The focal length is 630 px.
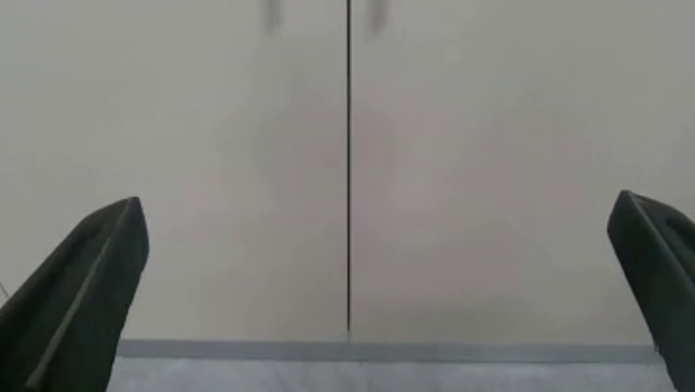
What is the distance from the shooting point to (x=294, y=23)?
509 mm

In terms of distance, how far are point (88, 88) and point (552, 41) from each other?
39.4cm

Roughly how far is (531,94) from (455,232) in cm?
16.8

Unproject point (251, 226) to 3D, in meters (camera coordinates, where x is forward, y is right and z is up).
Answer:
(0.644, -0.101, -0.033)

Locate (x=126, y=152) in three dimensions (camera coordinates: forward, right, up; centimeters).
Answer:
(58.5, -20.8, 4.1)

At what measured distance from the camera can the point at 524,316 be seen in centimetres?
73.4

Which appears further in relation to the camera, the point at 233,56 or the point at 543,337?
the point at 543,337

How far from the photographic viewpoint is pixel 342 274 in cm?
68.8

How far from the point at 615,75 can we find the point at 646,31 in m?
0.04

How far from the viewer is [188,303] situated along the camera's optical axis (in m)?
0.71

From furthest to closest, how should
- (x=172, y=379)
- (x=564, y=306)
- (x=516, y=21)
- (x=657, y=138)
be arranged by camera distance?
(x=172, y=379) → (x=564, y=306) → (x=657, y=138) → (x=516, y=21)

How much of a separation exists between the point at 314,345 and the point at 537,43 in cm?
44.4

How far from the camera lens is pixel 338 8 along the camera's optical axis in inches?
19.75

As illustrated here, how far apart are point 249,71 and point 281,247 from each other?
8.07 inches

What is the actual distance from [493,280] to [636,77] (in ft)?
0.86

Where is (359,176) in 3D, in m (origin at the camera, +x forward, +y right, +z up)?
(0.604, 0.011, 0.017)

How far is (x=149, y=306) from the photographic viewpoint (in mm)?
718

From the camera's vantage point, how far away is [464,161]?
593 millimetres

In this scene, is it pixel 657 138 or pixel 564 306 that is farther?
pixel 564 306

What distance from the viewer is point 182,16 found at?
50.5 cm

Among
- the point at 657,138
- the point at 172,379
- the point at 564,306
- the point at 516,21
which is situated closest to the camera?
the point at 516,21

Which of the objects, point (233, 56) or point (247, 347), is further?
point (247, 347)

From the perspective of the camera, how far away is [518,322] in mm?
742
